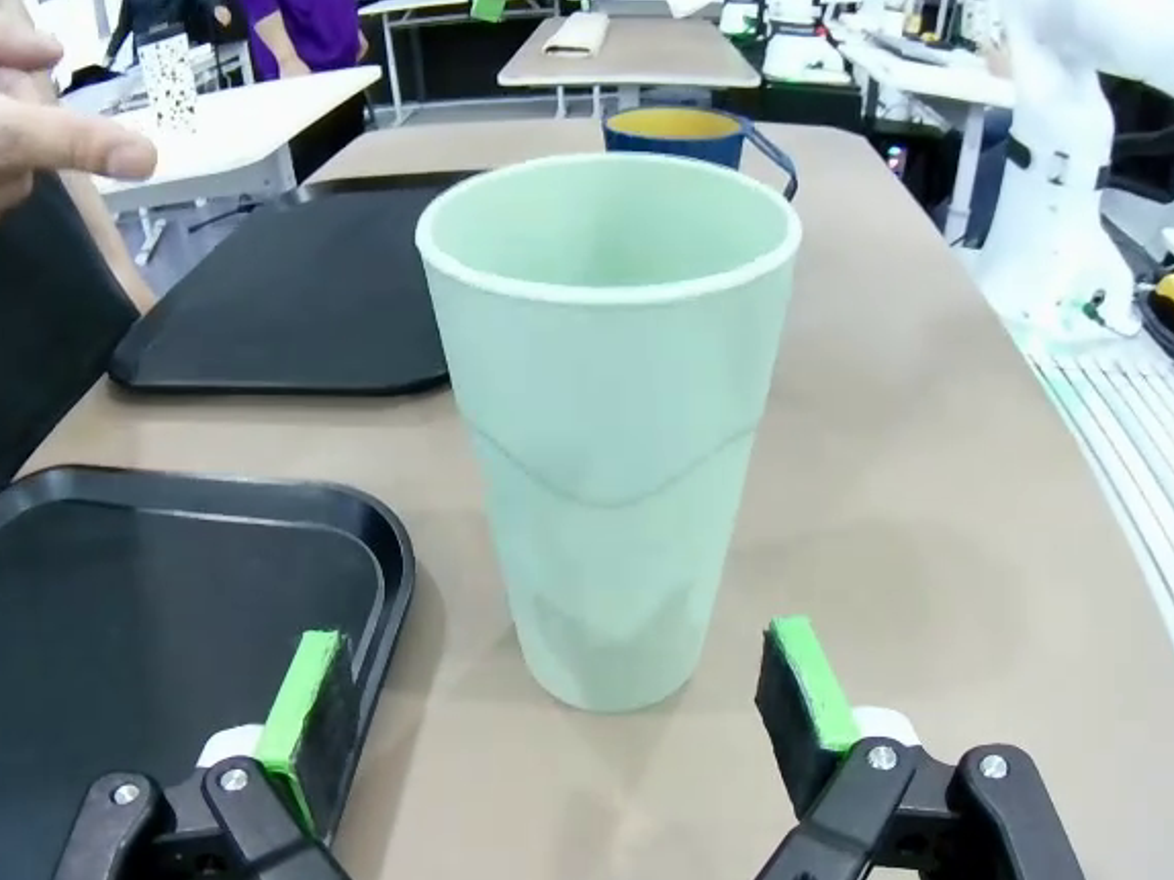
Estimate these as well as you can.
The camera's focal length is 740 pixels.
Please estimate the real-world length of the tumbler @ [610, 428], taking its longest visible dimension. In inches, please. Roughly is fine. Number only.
6

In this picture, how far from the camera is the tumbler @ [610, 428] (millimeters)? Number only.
151

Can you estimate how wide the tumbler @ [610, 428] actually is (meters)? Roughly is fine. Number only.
0.07

